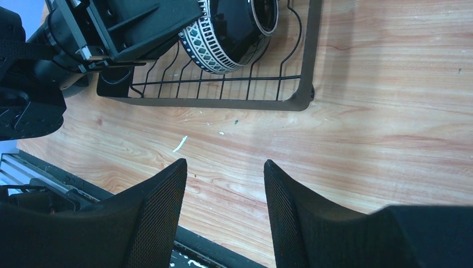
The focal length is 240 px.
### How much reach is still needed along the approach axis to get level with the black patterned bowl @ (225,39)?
10.6cm.

